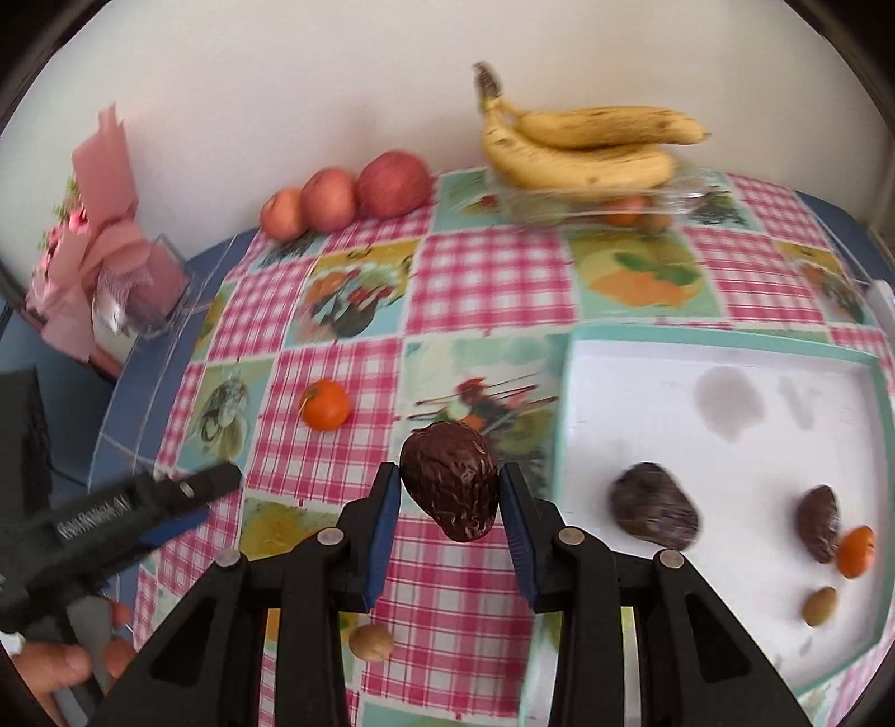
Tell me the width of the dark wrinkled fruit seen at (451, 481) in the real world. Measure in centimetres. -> 3.1 centimetres
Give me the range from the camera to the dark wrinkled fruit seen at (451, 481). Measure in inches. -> 4.2 inches
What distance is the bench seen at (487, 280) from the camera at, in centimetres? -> 24.5 centimetres
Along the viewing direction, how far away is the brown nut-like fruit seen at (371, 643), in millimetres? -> 139 millimetres
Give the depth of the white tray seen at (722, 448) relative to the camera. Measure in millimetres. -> 148 millimetres
